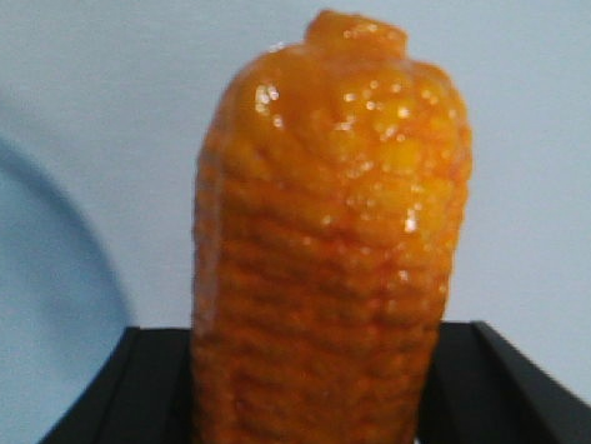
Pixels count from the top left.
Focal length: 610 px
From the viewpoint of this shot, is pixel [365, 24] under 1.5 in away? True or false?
false

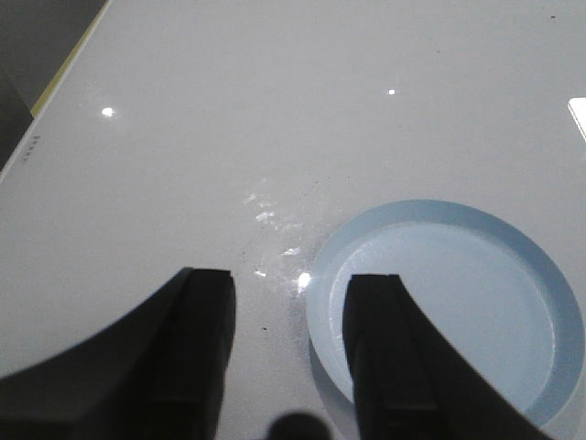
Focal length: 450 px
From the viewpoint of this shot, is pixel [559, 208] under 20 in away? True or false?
true

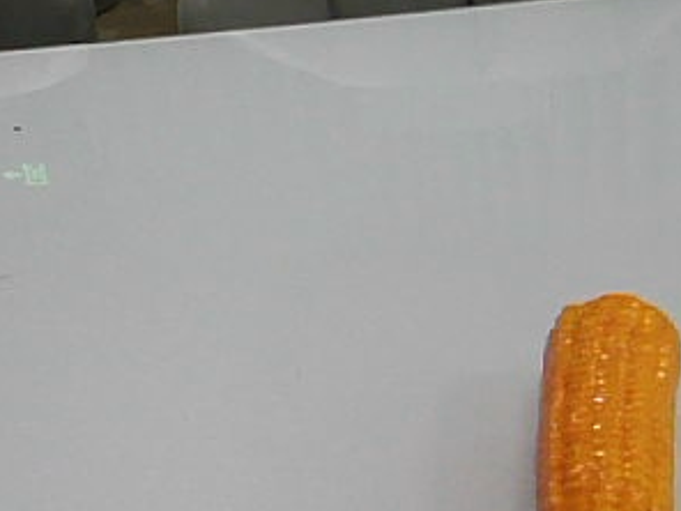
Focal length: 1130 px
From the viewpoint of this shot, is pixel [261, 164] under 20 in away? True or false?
false

